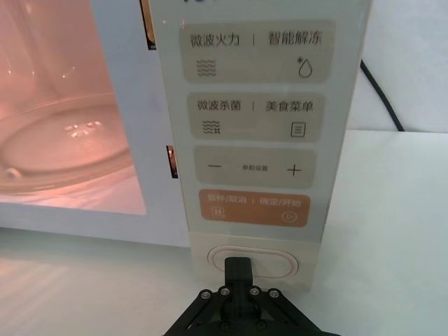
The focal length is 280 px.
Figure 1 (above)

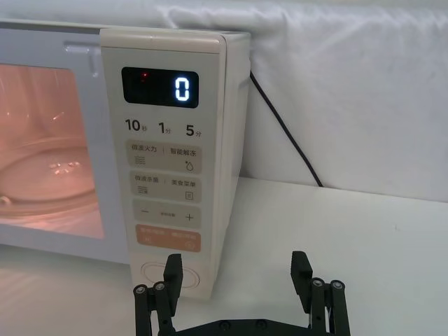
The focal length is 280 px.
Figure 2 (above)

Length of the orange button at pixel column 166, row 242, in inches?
In real life, the orange button at pixel column 166, row 242 is about 2.3 inches long.
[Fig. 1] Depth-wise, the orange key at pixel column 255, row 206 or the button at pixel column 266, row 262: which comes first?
Depth-wise, of the orange key at pixel column 255, row 206 and the button at pixel column 266, row 262, the nearer is the orange key.
